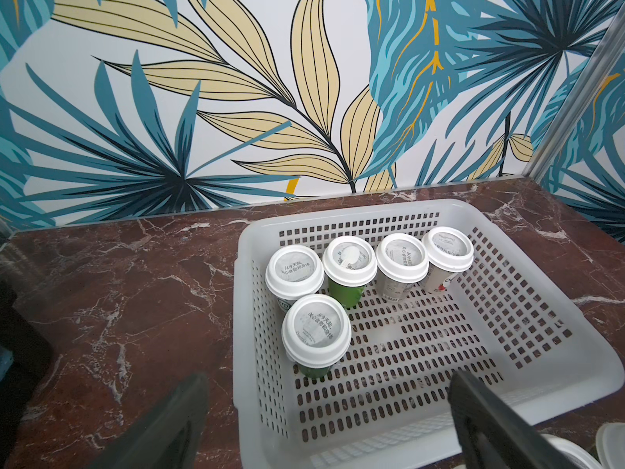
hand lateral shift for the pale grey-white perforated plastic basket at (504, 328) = Right by 23.2 centimeters.
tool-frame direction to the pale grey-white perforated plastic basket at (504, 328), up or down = Down.
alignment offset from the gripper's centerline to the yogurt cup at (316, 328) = Left by 1.1 centimeters, down by 11.9 centimeters.
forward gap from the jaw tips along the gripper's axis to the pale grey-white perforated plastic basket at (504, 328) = 19.3 centimeters.
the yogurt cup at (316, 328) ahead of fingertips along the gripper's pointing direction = 14.1 centimeters.
